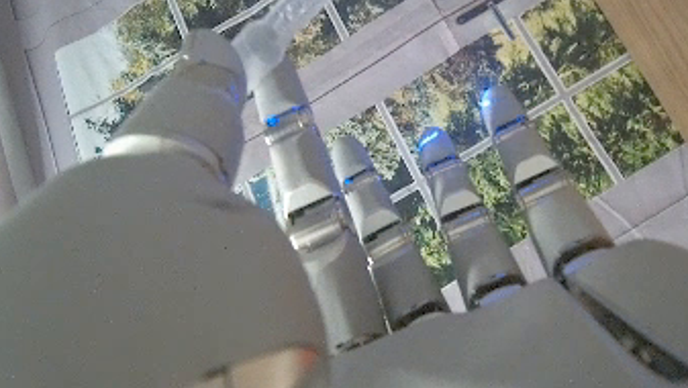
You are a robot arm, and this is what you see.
(1) How far is pixel (495,103) to pixel (648,227)? Use millimetres. Use a full sentence.
Solution: The Euclidean distance from pixel (495,103) to pixel (648,227) measures 410 millimetres.
(2) I need the actual distance from pixel (456,52) to pixel (627,117), not the on-screen one. Use millimetres. Use a full sentence.
Solution: The direct distance between pixel (456,52) and pixel (627,117) works out to 218 millimetres.
(3) Q: distance between pixel (315,70) and pixel (360,260)? Use millimetres. Use a full sentence.
Solution: distance from pixel (315,70) to pixel (360,260) is roughly 522 millimetres
(4) Between pixel (495,103) and pixel (648,227), which is further from where the shot was taken? Use a full sentence.
Solution: Ranking pixel (648,227) and pixel (495,103) by depth, the farther comes out as pixel (648,227).
(5) please estimate depth for pixel (315,70)
Use millimetres. Use a full sentence.
Solution: In this image, the depth of pixel (315,70) is roughly 623 millimetres.
(6) how much behind pixel (627,117) is pixel (456,52)
Use millimetres. Use a full sentence.
Solution: The distance from the camera to pixel (456,52) exceeds that to pixel (627,117) by 78 millimetres.
(7) which is nearer, pixel (360,260) or pixel (686,5)
Use a full sentence.
Solution: In the comparison between pixel (360,260) and pixel (686,5), the closer to the camera is pixel (360,260).
